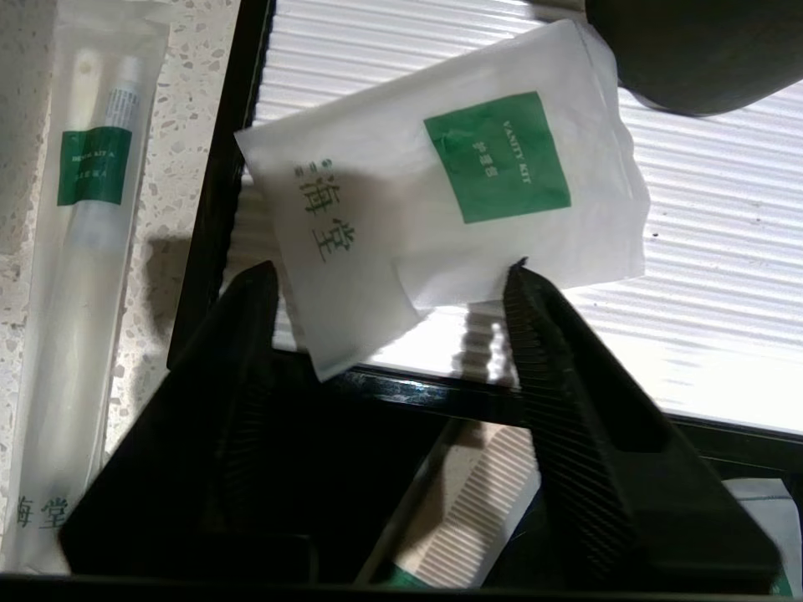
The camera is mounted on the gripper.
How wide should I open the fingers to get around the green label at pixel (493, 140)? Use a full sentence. The real-world width of the green label at pixel (493, 140) is close to 2.7 centimeters.
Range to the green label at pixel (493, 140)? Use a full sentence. The range from the camera to the green label at pixel (493, 140) is 12.8 centimeters.
